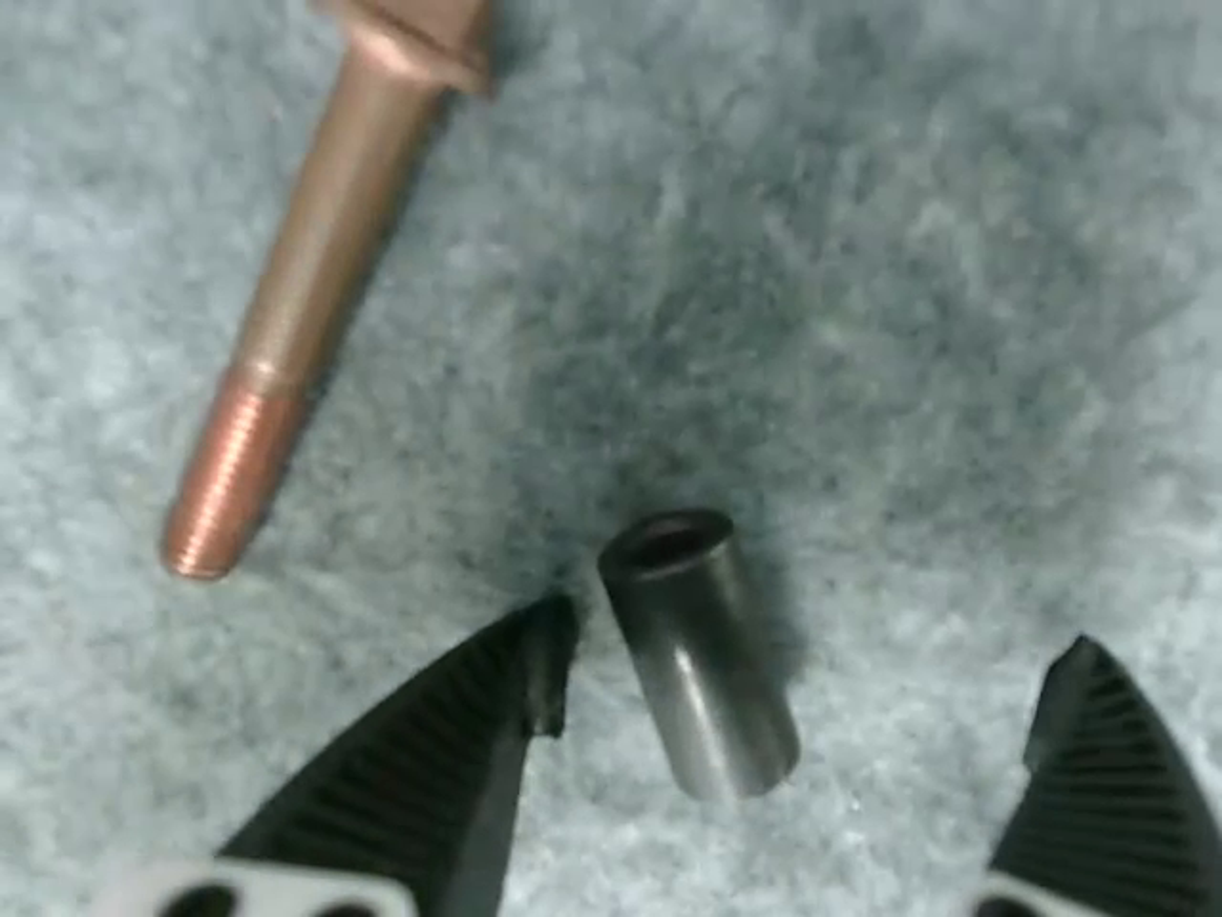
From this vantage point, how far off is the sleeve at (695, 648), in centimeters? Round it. 10 cm
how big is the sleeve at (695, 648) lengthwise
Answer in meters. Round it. 0.04 m
